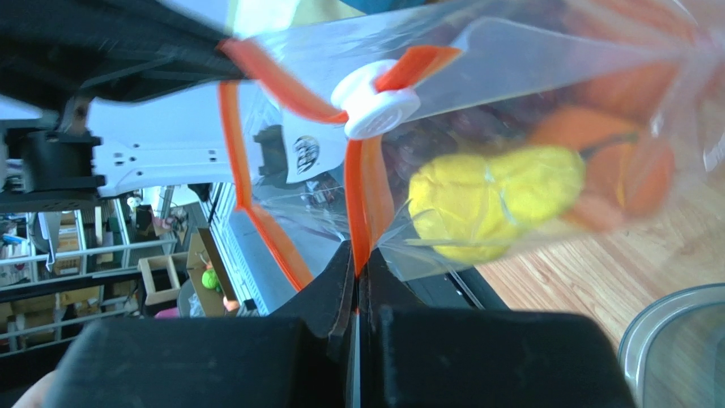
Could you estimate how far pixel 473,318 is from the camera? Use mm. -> Around 34 millimeters.
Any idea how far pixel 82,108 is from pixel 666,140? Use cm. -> The distance is about 41.2 centimeters.
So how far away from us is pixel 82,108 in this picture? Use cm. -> Maybe 18.1 centimeters.
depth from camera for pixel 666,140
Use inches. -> Maybe 11.8 inches.
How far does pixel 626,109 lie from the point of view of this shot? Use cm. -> Looks like 30.1 centimeters.
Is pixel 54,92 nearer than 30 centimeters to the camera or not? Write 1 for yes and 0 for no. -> 1
